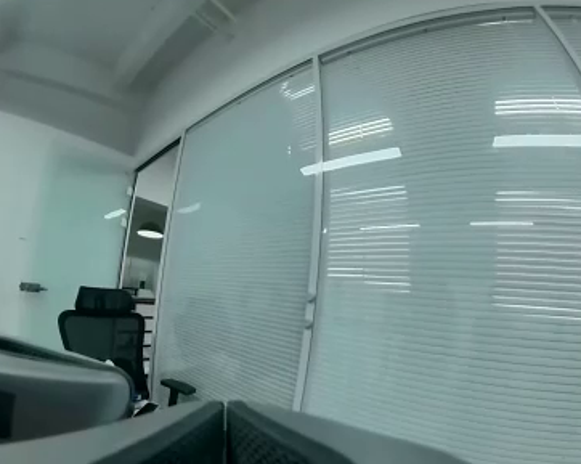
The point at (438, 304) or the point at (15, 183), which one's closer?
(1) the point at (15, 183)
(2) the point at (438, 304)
2
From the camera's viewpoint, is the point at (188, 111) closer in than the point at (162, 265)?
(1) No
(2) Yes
1
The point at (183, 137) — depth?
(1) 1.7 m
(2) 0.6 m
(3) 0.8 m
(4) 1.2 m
1
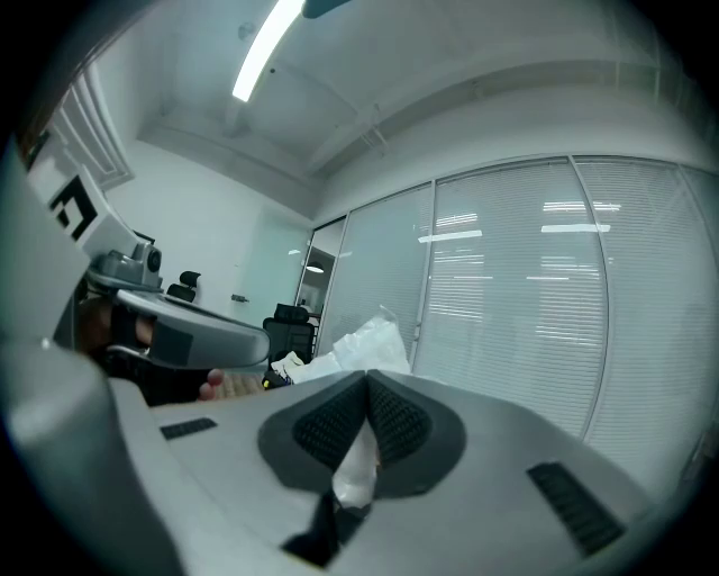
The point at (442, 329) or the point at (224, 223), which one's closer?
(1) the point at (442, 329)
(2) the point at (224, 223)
1
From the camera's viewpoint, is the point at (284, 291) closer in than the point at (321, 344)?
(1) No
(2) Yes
1
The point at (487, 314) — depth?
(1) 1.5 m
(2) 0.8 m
2
